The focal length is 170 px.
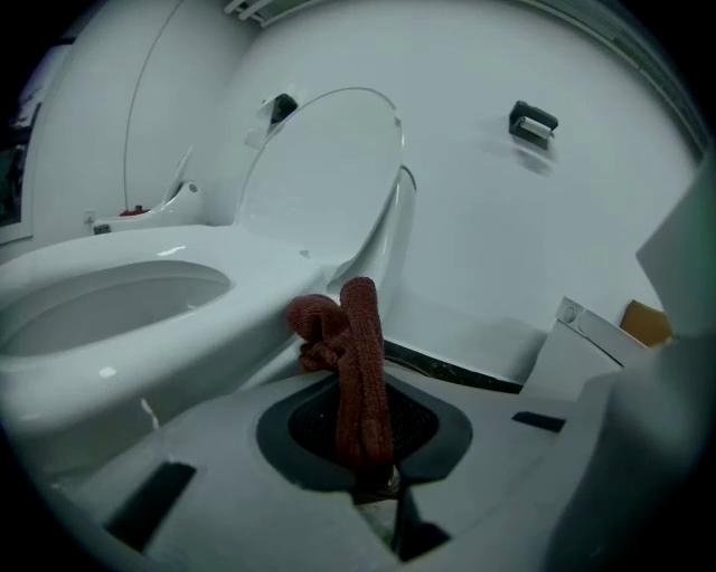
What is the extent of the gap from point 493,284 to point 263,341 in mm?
691

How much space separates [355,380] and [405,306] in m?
0.592

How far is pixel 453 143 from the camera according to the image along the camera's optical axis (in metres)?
0.450

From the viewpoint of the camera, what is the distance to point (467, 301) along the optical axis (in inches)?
21.90

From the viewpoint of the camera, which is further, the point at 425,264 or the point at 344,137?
the point at 425,264

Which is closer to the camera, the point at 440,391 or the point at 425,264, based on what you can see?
the point at 440,391

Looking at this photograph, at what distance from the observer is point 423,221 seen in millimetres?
554

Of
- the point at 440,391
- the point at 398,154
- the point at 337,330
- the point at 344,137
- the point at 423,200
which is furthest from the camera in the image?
the point at 423,200

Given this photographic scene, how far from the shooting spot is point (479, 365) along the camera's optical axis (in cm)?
57.9

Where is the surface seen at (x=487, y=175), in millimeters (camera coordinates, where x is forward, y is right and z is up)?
(440, 452, 383)

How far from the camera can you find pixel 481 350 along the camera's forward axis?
22.30 inches

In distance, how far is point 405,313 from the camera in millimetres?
643

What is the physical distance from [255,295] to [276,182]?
0.315m

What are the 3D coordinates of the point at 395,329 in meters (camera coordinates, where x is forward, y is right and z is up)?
(0.669, 0.155, -0.180)

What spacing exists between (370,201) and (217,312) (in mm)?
233

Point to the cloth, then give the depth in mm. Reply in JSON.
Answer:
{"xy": [356, 359], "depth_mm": 82}

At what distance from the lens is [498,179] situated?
0.428 meters

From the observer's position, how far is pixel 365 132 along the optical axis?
245 millimetres
